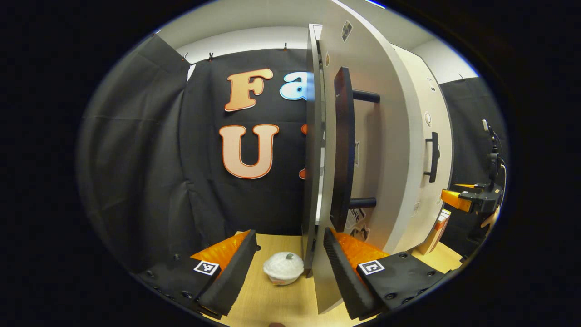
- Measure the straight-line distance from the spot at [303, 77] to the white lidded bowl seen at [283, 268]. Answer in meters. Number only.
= 0.972
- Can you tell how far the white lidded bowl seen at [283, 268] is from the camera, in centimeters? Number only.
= 32.3
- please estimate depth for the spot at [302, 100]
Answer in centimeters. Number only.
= 65.6
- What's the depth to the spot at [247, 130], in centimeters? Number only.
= 68.1
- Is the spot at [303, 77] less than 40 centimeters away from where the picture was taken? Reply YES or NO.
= NO
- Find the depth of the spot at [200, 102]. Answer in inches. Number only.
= 25.6
